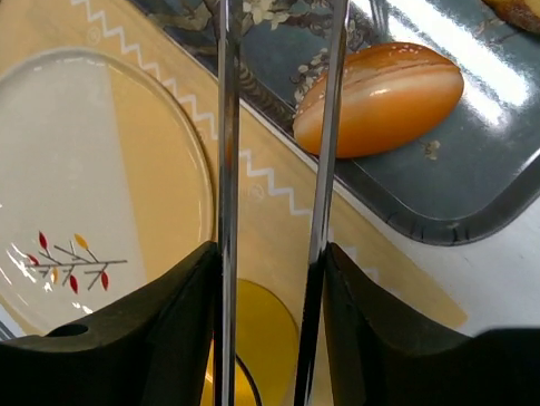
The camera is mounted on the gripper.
Estimate the camera's range to the small solid orange bun at [379, 96]. Reply in plain English. The camera sees the small solid orange bun at [379, 96] at a depth of 19.0 centimetres.
What's the depth of point [537, 267] in this frame? Reply in plain English. The distance from the camera to point [537, 267] is 22.8 centimetres.
What depth does the camera see point [113, 374] at? Reply in plain English. The range from the camera to point [113, 374] is 5.9 centimetres.
So how far away from us is point [139, 218] in this picture? Reply in plain English. From the lens, point [139, 218] is about 29.7 centimetres away.
